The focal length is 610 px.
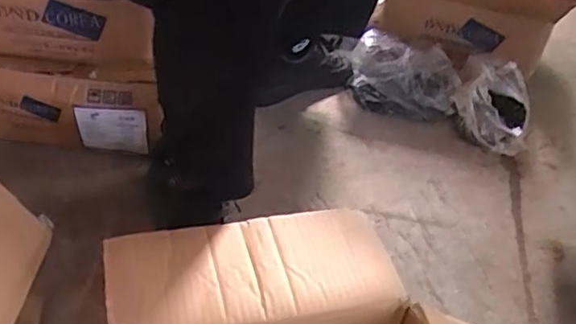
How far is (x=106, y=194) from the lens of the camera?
882mm

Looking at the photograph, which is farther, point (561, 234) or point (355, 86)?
point (355, 86)

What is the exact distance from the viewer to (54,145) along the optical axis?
90.8cm

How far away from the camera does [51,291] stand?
2.492ft

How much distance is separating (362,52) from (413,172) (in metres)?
0.274

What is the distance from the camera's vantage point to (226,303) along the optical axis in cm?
60.0

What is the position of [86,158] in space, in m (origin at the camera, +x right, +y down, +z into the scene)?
(-0.301, -0.005, 0.905)

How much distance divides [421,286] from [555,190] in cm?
33.5

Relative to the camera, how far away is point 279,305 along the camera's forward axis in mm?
606

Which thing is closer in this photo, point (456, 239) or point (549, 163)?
point (456, 239)

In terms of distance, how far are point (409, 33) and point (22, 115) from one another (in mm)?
744

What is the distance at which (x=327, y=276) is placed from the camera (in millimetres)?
644

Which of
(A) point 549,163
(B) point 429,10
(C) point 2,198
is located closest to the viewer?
(C) point 2,198

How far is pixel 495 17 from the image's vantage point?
1144 millimetres

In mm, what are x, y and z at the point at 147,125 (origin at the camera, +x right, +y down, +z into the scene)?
(-204, -54, 880)

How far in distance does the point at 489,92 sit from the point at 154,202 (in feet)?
2.088

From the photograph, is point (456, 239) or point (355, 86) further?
point (355, 86)

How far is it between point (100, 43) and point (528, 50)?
2.661 ft

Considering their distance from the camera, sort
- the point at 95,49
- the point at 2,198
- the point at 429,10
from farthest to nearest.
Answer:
the point at 429,10
the point at 95,49
the point at 2,198

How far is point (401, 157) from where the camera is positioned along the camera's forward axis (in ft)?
3.320

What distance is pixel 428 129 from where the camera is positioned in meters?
1.079

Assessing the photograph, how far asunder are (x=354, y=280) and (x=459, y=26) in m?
0.716

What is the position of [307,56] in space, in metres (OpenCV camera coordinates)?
(0.034, -0.183, 1.051)
